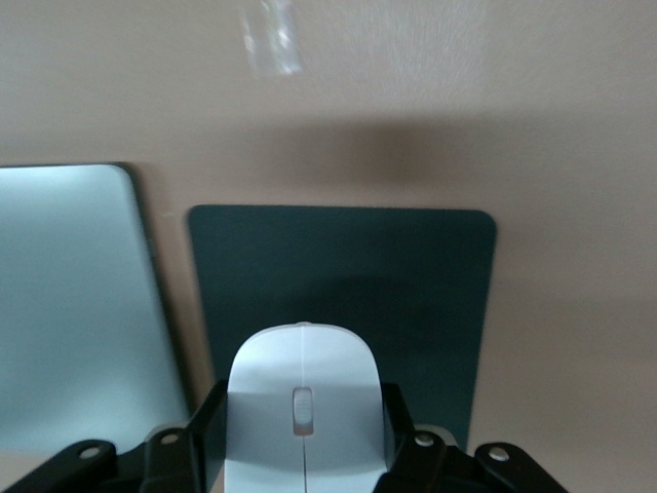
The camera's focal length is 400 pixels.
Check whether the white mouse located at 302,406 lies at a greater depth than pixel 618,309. no
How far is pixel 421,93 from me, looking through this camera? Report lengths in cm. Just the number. 17.6
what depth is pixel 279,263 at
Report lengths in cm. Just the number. 21.7
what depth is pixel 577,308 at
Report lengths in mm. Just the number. 203
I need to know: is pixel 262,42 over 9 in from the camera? no
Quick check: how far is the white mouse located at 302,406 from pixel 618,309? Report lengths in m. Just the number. 0.167
